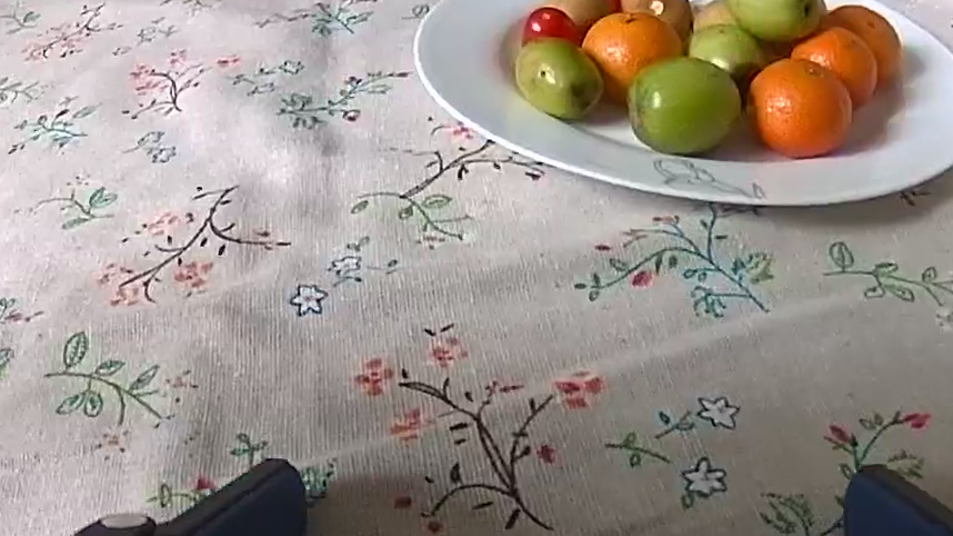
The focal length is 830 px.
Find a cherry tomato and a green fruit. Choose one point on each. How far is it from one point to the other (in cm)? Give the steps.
Cherry tomato: at (544, 23), depth ≈ 26.6 cm
Green fruit: at (681, 103), depth ≈ 22.8 cm
Difference across the image ≈ 5.3 cm
Depth difference = 26.6 - 22.8 = 3.8 cm
Distance = √(difference across the image² + depth difference²) = √(5.3² + 3.8²) = 6.5 cm
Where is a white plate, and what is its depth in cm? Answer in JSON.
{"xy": [921, 123], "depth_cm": 25.5}
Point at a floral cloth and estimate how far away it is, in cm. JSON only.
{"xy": [575, 420], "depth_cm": 17.0}
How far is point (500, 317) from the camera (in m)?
0.195
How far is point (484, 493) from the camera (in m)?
0.156
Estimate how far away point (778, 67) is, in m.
0.240
